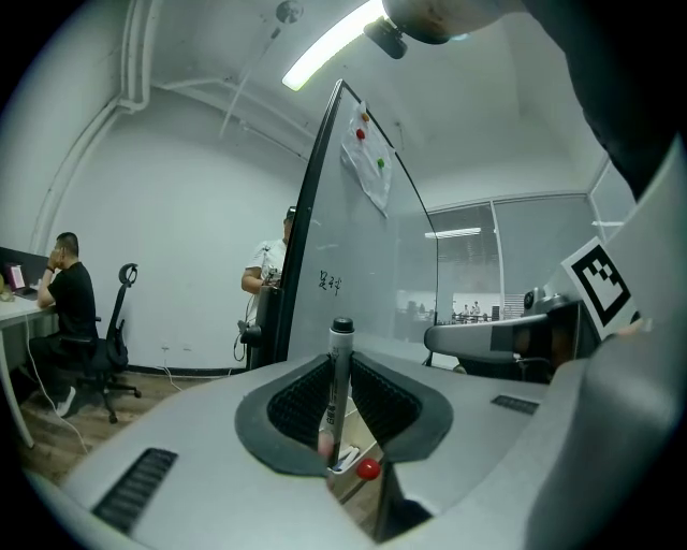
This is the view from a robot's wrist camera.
Give a pixel on the whiteboard marker, and its distance along the optical axis in centimetres.
(341, 355), 10.1 centimeters
